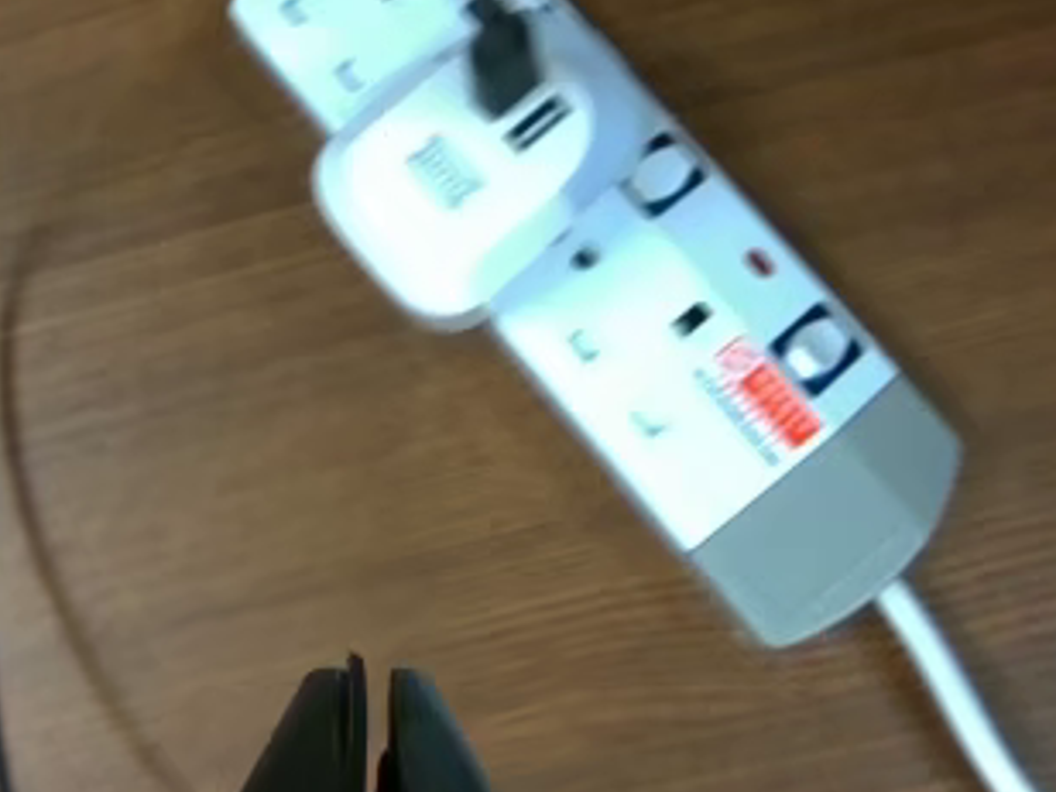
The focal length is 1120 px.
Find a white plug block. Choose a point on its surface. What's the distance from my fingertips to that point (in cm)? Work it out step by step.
Where the fingertips would meet: pixel (367, 721), depth: about 9.5 cm
White plug block: pixel (690, 344), depth: about 25.4 cm
Ahead = object depth - fingertip depth = 25.4 - 9.5 = 15.9 cm
Right of the fingertips: about 7.4 cm
Down from the fingertips: about -2.8 cm
Straight-line distance = sqrt(ahead^2 + right^2 + down^2) = sqrt(15.9^2 + 7.4^2 + (-2.8)^2) = 17.8 cm
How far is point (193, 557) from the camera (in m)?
0.285
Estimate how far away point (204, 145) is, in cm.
30.1
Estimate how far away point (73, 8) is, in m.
0.311
